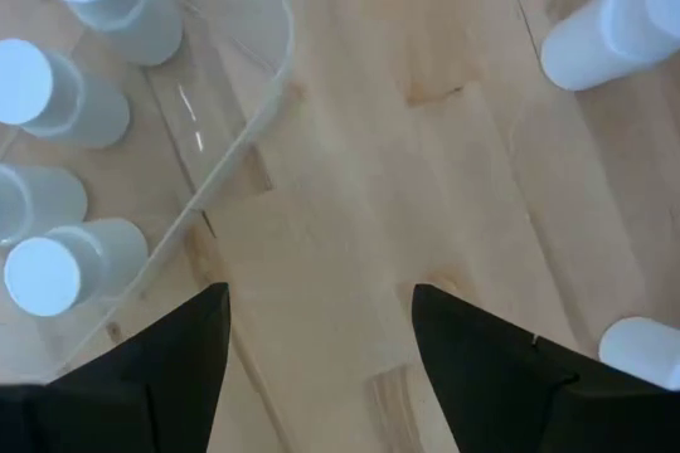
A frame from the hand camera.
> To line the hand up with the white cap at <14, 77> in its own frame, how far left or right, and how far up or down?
Left: 13.0 cm / up: 5.8 cm.
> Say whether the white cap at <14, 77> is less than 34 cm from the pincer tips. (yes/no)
Yes.
